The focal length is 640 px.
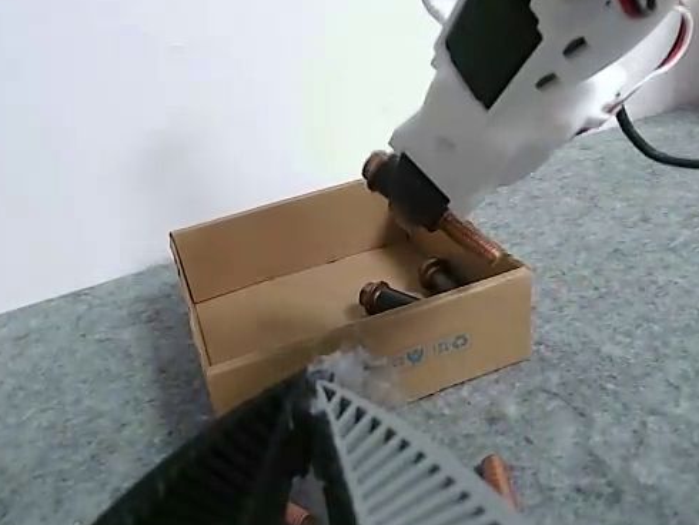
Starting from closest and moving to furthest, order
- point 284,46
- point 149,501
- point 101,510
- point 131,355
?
point 149,501 < point 101,510 < point 131,355 < point 284,46

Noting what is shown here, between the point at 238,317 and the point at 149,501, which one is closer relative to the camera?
the point at 149,501

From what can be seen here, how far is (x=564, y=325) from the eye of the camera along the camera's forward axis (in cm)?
33.4

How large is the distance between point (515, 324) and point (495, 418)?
45 millimetres

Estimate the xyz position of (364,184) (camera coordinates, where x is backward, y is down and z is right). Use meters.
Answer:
(-0.408, -0.049, 0.009)

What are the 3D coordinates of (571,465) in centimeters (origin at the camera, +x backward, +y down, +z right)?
(-25.6, 8.2, 8.9)

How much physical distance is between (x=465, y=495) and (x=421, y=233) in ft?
1.053

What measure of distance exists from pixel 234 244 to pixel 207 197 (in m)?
0.083

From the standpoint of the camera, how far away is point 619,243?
0.396 meters

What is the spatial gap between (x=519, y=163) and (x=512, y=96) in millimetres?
25

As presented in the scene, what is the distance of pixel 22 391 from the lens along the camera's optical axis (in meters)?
0.361

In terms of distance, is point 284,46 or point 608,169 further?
point 608,169

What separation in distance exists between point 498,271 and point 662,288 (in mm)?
99

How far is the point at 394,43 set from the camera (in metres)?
0.465

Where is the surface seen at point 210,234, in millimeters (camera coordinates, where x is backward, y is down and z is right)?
(-388, -17, -84)

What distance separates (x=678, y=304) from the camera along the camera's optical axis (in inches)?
13.21

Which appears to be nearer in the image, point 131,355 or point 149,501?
point 149,501

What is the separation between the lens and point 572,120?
18.9 cm

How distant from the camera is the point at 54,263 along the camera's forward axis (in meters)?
0.445

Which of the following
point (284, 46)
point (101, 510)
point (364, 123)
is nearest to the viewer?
point (101, 510)

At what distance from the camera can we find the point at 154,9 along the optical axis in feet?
1.323

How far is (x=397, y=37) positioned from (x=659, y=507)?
349mm

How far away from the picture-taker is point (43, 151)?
1.360 ft
